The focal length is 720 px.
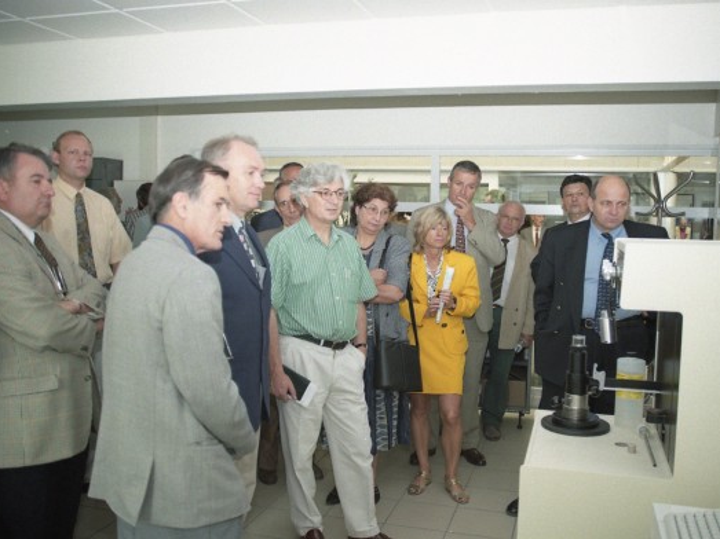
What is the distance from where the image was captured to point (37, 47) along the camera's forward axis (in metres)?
5.23

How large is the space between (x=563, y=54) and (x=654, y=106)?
1.57 meters

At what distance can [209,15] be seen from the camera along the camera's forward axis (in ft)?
14.6

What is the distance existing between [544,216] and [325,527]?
3.42 meters

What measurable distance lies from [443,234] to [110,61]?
2.89 meters

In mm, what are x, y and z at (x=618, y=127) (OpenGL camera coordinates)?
(1974, 1087, -5407)

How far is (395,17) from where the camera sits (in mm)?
4402

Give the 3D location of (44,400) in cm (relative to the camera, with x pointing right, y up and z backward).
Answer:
(-100, -42, -229)

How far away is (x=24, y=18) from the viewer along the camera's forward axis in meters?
4.59

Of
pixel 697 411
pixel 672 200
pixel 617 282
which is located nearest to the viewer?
pixel 697 411

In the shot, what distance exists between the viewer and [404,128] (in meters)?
5.92

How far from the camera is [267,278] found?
256cm

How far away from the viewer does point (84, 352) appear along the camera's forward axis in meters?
2.44

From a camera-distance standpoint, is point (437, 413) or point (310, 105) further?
point (310, 105)

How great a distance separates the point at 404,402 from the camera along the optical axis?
384cm

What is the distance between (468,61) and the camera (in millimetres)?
4341

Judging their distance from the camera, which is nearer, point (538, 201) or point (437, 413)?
point (437, 413)

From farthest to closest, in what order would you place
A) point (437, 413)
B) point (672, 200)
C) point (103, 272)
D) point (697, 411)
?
point (672, 200) > point (437, 413) > point (103, 272) > point (697, 411)

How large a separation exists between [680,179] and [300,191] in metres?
3.74

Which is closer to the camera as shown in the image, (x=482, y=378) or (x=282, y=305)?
(x=282, y=305)

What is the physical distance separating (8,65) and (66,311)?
380 centimetres

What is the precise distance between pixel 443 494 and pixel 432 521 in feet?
1.22

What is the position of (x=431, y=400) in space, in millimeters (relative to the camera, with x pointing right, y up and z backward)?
(427, -783, -4249)
